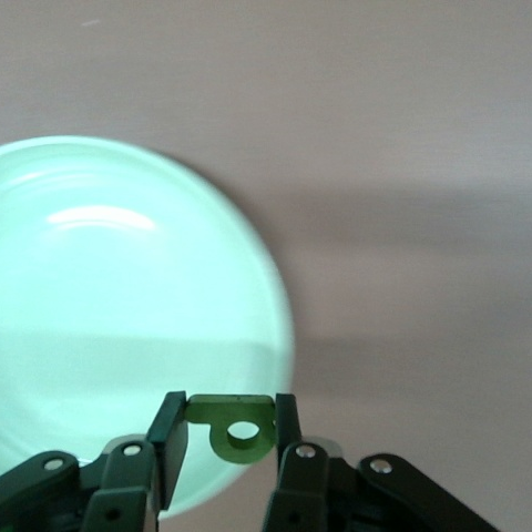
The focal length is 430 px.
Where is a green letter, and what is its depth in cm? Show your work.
Position in the image: (214, 416)
Edges: (230, 395), (230, 462)
Size in the image = 462 − 395 = 67 px
Physical size ≈ 2.5 cm
Distance = focal length × physical size ÷ size in the image = 430 × 2.5 ÷ 67 = 16.0 cm
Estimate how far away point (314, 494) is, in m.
0.09
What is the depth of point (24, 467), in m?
0.11
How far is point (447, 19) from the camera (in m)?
0.20
